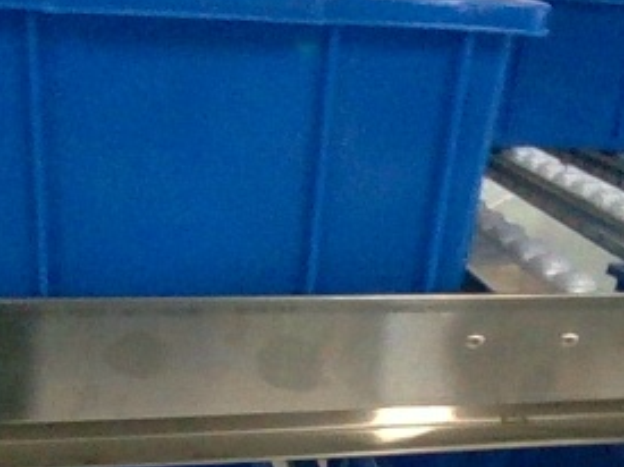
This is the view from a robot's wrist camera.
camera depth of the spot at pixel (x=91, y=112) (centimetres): 40.3
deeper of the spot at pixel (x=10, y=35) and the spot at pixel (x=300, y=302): spot at pixel (x=300, y=302)
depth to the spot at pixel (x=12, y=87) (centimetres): 39.2
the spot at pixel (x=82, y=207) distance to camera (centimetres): 41.6
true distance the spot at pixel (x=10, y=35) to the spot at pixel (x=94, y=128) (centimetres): 5.0
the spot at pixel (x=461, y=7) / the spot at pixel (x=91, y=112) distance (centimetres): 17.0
